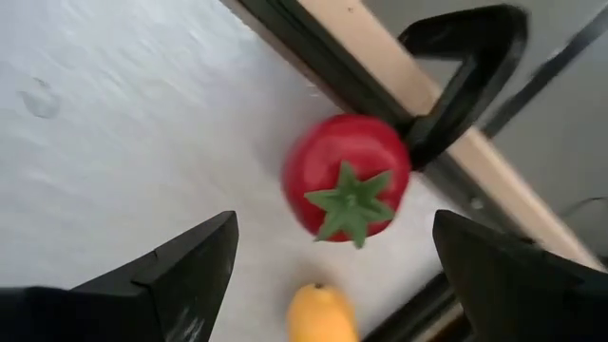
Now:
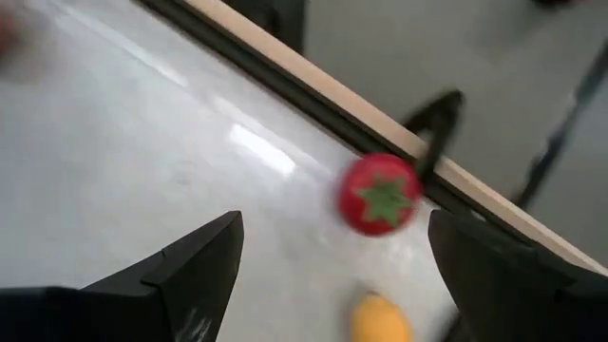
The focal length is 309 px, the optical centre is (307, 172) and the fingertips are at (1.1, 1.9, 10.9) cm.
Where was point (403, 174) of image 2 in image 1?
[388, 162]
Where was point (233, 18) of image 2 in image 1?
out of view
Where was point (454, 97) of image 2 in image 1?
[516, 20]
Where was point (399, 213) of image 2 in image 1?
[375, 226]
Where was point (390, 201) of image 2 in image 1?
[363, 210]
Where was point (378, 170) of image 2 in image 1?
[349, 154]
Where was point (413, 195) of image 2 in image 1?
[400, 192]
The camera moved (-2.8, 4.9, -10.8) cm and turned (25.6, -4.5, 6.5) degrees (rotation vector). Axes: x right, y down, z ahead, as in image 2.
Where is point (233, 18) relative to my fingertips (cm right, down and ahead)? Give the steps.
In image 1: out of view, so can't triangulate
Estimated depth ≈ 29.6 cm
Right of the camera ≈ -7.2 cm
Down from the camera ≈ -14.9 cm
From the fingertips = (right, down, depth) − fingertips = (-7.2, -14.9, 29.6) − (1.1, 1.9, 10.9) = (-8.3, -16.8, 18.7) cm
Between the fingers? no
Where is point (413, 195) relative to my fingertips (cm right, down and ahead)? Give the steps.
In image 1: (400, 192)
Lens distortion: small
Without the rotation = (400, 192) rotated by (-25.6, 4.5, -6.5) degrees = (453, 333)
Parallax in y = 333 − 195 = 138 px
Pixels from centre = 333 − 172 = 161 px
Depth = (focal length × move down − pixels from centre × move ahead) ÷ parallax = (309 × 4.9 − 161 × (-10.8)) ÷ 138 = (1514.1 − (-1738.8)) ÷ 138 = 3252.9 ÷ 138 = 23.6 cm
Right of the camera = (x − centre x) × depth ÷ focal length = (413 − 307) × 23.6 ÷ 309 = 8.1 cm
Down from the camera = (y − centre y) × depth ÷ focal length = (195 − 172) × 23.6 ÷ 309 = 1.8 cm
From the fingertips = (right, down, depth) − fingertips = (8.1, 1.8, 23.6) − (1.1, 1.9, 10.9) = (7.0, -0.1, 12.7) cm
Between the fingers? no
